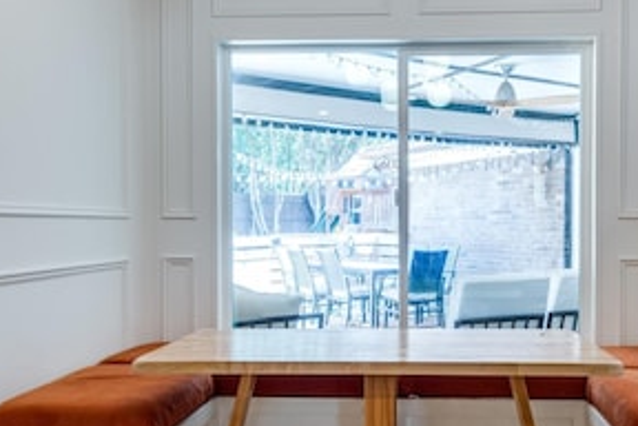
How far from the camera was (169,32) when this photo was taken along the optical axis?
3.12 meters

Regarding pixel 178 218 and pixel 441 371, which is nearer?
pixel 441 371

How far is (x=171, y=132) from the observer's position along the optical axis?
10.2ft

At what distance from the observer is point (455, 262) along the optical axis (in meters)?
3.09

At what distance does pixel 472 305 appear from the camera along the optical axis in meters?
3.09

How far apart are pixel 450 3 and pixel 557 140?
0.79 m

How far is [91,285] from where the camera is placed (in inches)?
106

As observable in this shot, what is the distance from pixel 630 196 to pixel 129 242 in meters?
2.20

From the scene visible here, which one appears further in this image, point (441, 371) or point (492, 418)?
point (492, 418)

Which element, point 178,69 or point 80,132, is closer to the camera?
point 80,132

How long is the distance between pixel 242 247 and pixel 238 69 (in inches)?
32.7

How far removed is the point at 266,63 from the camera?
321cm

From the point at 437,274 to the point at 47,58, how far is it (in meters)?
1.83

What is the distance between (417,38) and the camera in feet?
9.88

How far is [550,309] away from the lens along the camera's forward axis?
3051 millimetres

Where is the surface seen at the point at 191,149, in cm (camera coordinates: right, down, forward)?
(-57, -28, 311)

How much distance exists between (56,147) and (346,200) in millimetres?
1278

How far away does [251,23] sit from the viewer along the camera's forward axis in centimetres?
308

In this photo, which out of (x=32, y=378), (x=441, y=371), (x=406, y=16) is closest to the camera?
(x=441, y=371)

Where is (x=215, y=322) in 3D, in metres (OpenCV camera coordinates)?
(-0.46, 0.50, 3.09)

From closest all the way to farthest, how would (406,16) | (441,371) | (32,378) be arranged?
(441,371) → (32,378) → (406,16)

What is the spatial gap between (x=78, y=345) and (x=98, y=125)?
86cm

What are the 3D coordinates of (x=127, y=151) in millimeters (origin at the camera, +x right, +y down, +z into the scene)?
(-815, -259, 2984)
